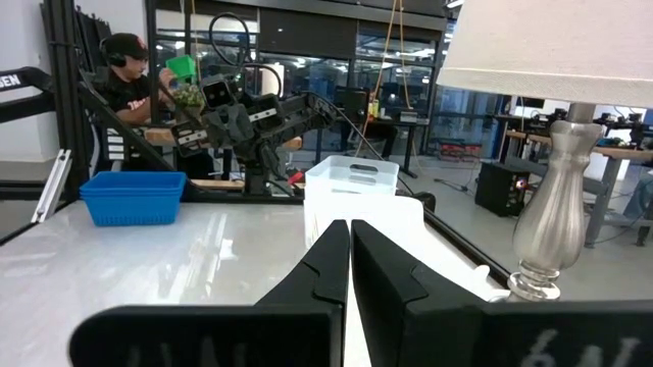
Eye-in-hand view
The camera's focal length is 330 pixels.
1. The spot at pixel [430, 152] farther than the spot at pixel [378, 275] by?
About 499.0 centimeters
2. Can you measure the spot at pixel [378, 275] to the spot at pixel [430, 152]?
About 526.1 centimeters
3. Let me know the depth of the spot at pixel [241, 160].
About 71.9 centimeters
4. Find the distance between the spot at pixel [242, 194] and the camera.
About 75.1 centimeters
